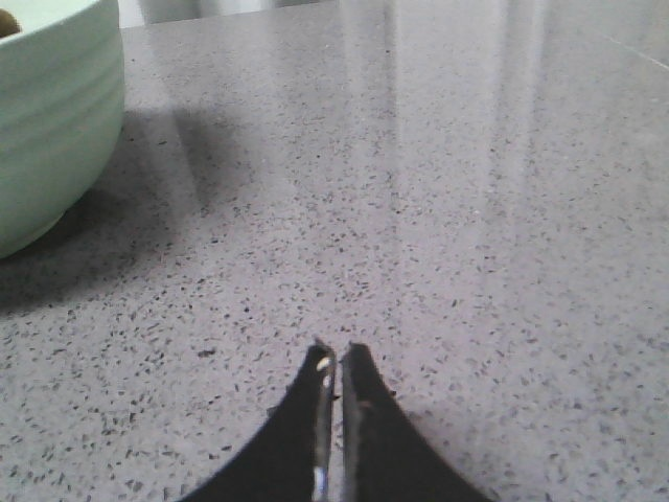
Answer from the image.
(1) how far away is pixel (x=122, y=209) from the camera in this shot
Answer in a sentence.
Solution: The distance from the camera to pixel (x=122, y=209) is 26.0 cm.
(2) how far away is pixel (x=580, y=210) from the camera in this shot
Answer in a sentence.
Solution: The depth of pixel (x=580, y=210) is 22.7 cm.
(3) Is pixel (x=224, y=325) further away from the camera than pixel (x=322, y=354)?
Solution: yes
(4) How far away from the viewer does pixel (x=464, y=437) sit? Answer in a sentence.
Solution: The distance from the camera to pixel (x=464, y=437) is 14.7 cm.
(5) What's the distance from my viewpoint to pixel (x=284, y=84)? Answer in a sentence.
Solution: In camera coordinates, pixel (x=284, y=84) has a depth of 38.1 cm.
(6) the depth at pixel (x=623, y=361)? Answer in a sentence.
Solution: Pixel (x=623, y=361) is at a depth of 16.3 cm.
